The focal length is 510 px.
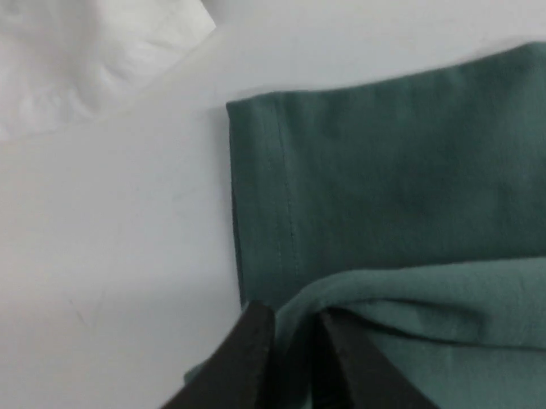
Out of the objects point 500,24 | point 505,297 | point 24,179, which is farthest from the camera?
point 24,179

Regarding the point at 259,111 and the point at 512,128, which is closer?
the point at 512,128

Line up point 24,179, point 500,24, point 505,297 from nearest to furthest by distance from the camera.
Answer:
1. point 505,297
2. point 500,24
3. point 24,179

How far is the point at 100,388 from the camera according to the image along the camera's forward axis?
0.21 meters

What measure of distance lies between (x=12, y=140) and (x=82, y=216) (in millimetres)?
54

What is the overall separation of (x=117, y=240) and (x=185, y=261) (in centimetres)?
3.3

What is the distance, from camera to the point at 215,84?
0.23m

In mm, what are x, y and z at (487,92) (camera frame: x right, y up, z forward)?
(80, 42, 192)

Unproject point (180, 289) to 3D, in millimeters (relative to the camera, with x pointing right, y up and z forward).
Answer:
(-38, -35, 211)

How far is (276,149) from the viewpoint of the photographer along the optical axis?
8.13 inches

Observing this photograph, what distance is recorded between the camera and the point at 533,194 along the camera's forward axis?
0.588ft

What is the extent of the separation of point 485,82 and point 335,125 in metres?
0.06

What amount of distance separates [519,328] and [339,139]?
92mm

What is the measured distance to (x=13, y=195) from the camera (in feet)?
0.78

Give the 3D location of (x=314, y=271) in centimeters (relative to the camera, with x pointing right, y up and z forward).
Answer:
(1.6, -2.5, 19.1)

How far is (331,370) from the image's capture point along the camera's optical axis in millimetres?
92

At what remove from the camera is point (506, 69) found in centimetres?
19.3

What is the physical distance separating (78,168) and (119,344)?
80 mm

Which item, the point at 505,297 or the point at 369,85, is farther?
the point at 369,85

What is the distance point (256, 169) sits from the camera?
209 mm

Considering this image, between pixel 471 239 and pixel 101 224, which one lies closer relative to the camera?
pixel 471 239

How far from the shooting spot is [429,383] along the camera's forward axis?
0.17 meters

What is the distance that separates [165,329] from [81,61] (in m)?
0.12
